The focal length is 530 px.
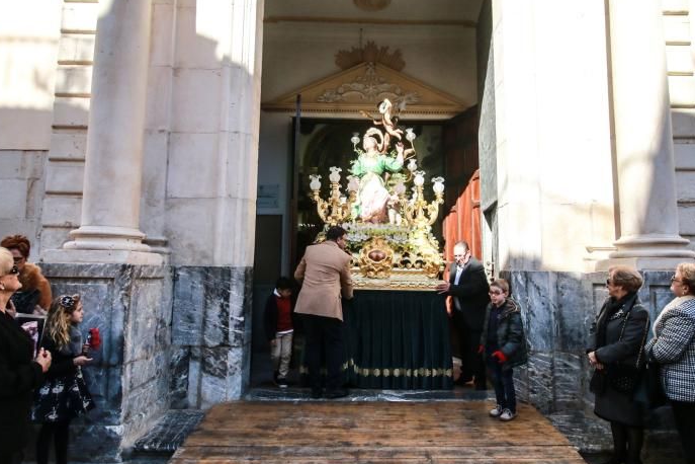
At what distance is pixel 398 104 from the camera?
9.09 metres

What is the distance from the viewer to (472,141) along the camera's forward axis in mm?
8125

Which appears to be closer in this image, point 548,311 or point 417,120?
point 548,311

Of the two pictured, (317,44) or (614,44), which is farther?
(317,44)

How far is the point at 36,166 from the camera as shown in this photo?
5.72 metres

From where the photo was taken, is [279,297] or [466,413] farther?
[279,297]

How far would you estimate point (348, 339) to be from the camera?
5.90 m

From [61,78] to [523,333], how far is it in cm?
530

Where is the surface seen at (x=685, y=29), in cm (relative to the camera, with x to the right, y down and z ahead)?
(371, -221, 564)

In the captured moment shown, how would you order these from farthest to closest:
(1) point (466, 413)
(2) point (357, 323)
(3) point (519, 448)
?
(2) point (357, 323)
(1) point (466, 413)
(3) point (519, 448)

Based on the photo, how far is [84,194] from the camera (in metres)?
4.90

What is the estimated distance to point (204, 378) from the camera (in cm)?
536

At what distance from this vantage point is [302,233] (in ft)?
29.1

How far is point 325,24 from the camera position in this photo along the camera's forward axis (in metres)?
9.33

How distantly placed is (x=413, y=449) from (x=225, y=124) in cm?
373

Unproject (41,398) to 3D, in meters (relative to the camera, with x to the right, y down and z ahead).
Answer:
(-2.15, 1.17, 3.78)

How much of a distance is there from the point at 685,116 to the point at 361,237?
4054 millimetres

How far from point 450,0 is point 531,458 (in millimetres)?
7153

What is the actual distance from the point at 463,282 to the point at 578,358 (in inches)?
54.8

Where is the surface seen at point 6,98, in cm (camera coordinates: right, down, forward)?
(-368, -144, 577)

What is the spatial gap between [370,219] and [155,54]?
344 cm

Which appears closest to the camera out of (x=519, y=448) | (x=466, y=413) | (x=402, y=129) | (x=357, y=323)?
(x=519, y=448)

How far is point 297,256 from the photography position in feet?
28.6
